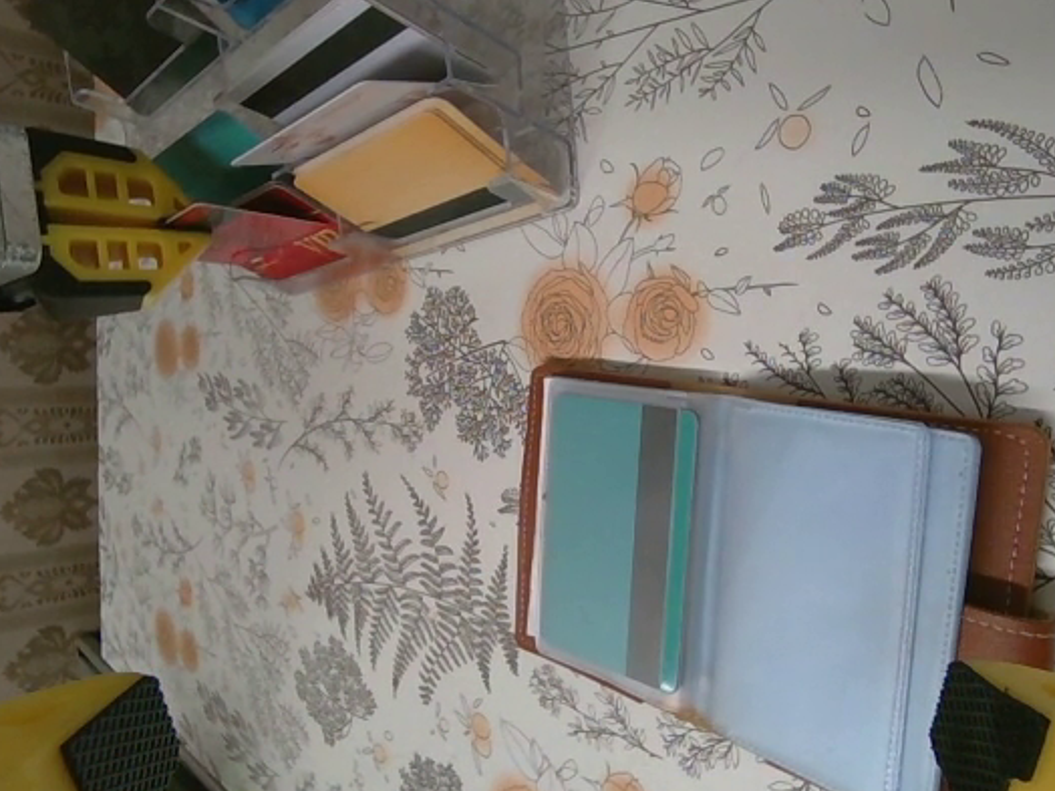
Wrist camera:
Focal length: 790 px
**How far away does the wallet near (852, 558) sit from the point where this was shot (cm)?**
19.3 centimetres

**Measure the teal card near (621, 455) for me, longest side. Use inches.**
3.4 inches

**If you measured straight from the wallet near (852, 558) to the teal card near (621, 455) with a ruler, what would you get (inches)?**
3.0 inches

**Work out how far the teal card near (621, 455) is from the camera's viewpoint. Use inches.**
9.6 inches

